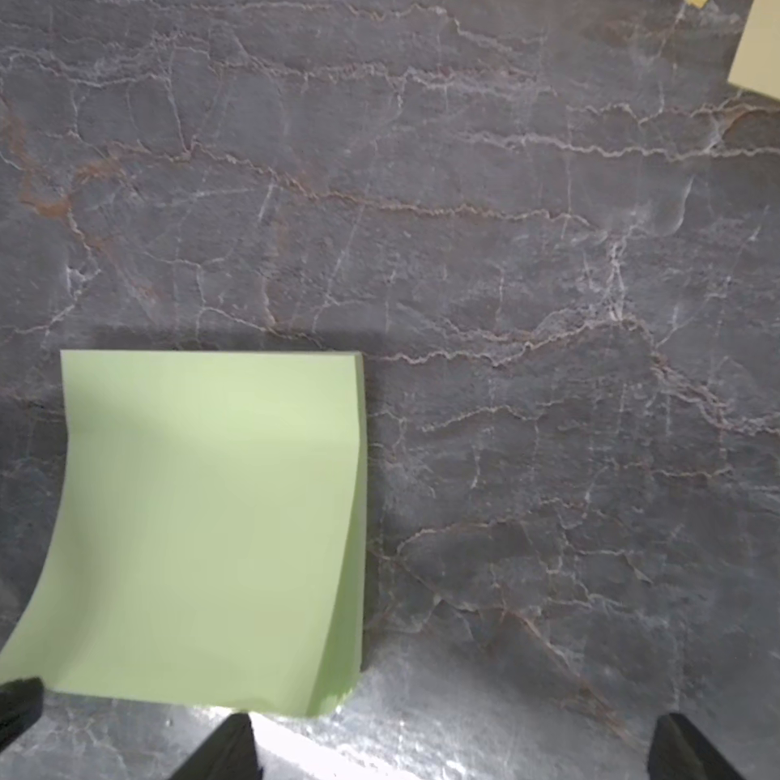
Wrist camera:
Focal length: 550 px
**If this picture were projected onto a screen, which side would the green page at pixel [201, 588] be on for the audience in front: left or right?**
Left.

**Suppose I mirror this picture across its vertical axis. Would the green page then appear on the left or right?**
Right.

